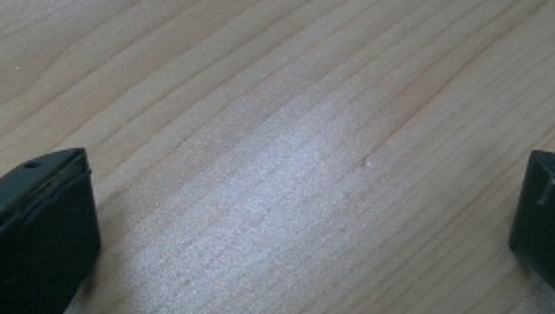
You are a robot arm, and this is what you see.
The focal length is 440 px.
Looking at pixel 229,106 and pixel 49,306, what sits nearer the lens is pixel 49,306.
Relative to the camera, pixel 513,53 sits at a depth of 121 millimetres.
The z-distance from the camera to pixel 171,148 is 107 millimetres.
